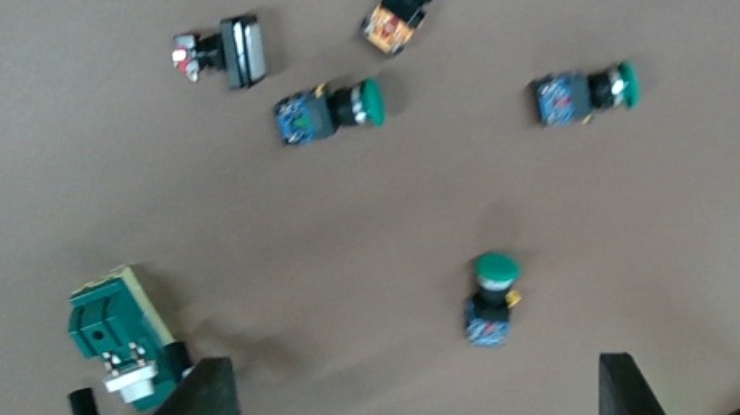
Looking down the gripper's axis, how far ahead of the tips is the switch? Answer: Roughly 308 millimeters ahead of the tips.
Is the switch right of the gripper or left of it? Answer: Left, judging by the image.
